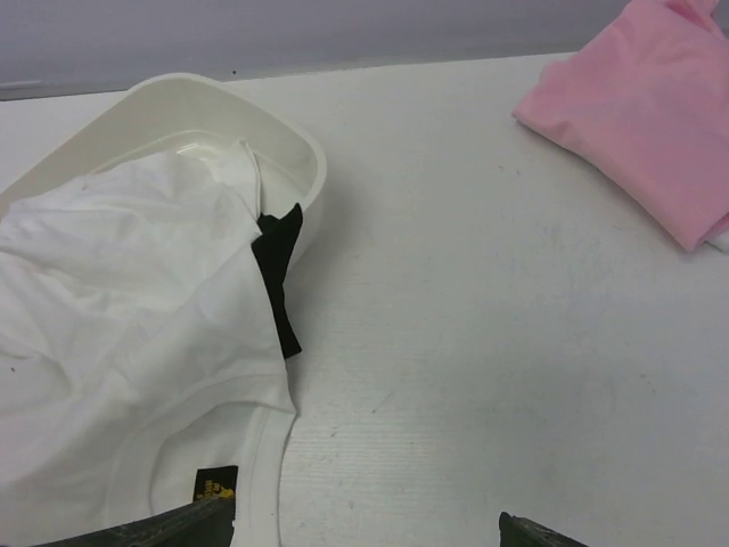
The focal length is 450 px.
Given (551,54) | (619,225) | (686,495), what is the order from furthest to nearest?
1. (551,54)
2. (619,225)
3. (686,495)

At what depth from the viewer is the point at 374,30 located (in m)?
0.488

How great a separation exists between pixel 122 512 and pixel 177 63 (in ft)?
1.645

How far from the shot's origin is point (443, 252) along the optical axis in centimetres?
37.9

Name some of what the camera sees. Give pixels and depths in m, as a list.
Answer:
- pink tee [649, 114]: 0.368 m

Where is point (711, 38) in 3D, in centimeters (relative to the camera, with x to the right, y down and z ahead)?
(30.1, -20.1, 38.3)

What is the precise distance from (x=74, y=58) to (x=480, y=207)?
54.5 cm

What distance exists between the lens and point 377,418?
33.2 centimetres

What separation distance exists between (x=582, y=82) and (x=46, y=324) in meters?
0.481

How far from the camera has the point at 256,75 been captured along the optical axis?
1.778 ft

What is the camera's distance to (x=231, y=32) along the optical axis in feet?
1.723

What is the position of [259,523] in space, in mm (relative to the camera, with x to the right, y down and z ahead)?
(-72, 176, 312)

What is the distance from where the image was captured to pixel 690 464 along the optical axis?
0.289 m

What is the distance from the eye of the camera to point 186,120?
442 millimetres

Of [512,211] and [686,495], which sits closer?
[686,495]

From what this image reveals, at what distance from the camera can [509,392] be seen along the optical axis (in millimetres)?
325

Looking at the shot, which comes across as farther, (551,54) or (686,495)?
(551,54)

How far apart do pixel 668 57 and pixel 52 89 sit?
0.686 m
